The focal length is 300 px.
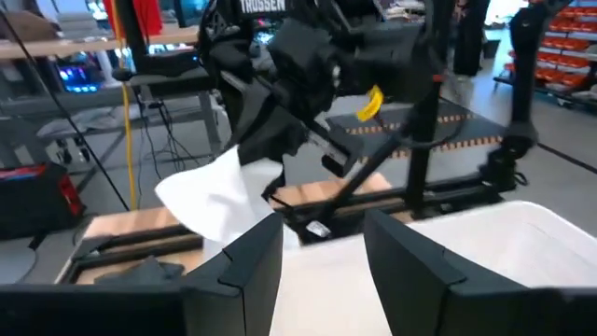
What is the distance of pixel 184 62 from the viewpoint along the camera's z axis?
93.2 centimetres

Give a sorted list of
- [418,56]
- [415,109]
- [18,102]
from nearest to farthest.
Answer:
[418,56], [415,109], [18,102]

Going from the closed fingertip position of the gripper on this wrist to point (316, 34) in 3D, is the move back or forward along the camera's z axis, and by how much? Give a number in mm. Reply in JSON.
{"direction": "forward", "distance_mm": 152}

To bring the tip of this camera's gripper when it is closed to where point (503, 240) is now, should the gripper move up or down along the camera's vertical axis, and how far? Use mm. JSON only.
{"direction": "down", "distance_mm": 71}

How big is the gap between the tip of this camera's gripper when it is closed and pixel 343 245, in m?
0.235

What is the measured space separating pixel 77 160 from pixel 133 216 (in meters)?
2.547

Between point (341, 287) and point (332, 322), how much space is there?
0.057 metres

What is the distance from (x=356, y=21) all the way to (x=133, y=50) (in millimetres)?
806

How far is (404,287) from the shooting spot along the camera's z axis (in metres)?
0.074

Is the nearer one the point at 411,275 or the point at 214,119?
the point at 411,275

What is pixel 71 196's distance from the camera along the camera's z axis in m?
1.891

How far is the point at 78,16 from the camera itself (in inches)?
80.77

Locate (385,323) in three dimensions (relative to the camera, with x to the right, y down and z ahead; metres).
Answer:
(0.115, 0.207, 0.409)

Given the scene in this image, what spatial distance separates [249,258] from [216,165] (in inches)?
8.74

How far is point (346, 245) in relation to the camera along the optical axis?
0.334m

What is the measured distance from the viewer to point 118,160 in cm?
272.0

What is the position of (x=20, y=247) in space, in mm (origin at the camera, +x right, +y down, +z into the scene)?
(-1681, 458, 1796)

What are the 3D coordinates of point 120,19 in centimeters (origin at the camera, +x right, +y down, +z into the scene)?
(-49.8, -42.1, 82.6)

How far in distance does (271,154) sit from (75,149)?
315.4 centimetres

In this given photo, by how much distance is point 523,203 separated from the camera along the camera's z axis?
0.371 meters

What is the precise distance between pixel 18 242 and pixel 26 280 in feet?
1.429

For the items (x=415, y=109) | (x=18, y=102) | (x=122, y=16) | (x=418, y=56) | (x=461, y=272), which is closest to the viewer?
(x=461, y=272)

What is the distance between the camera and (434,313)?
0.202 feet

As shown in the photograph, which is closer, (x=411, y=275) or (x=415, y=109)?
(x=411, y=275)

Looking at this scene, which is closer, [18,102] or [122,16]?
[122,16]

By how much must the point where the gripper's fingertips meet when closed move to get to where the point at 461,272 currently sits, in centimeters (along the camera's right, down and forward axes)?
(2.3, 0.2, -4.8)

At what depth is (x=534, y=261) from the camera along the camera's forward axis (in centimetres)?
37.5
